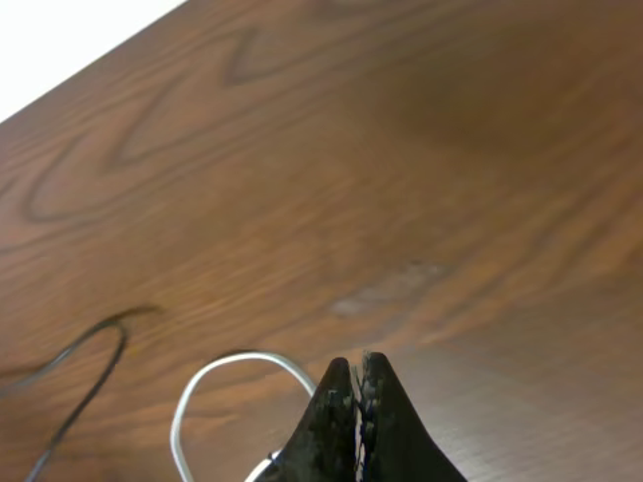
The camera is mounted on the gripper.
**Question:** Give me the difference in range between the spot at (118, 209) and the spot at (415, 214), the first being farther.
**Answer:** 3.4 in

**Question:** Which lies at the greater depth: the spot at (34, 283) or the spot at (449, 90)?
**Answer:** The spot at (34, 283)

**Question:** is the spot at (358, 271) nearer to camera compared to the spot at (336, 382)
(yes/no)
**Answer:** No

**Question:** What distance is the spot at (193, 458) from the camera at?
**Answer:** 13.3 in

